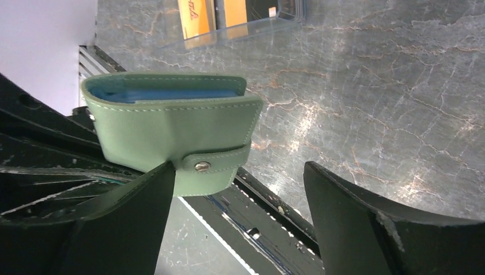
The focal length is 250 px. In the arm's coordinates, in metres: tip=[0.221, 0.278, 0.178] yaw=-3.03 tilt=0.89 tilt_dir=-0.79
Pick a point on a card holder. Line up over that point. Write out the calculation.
Card holder: pixel (179, 118)
Spot straight below the gripper: (245, 164)
Gap right in the picture ~ -0.002 m
Gap up in the picture ~ 0.033 m
Picture right, in the arm's axes = (cos(yaw), sin(yaw)) = (cos(-3.03), sin(-3.03)) = (-0.994, -0.111)
Picture up, in the arm's axes = (-sin(yaw), cos(yaw)) = (0.111, -0.994)
Move = gap right * picture right + gap up * picture up = -0.002 * (-0.994, -0.111) + 0.033 * (0.111, -0.994) = (0.006, -0.033) m
Target = tip + move = (0.221, 0.278) + (0.006, -0.033) = (0.227, 0.245) m
Length of the move = sqrt(0.006**2 + (-0.033)**2) = 0.034 m
Already lined up (within 0.02 m)? 0.034 >= 0.02, so no
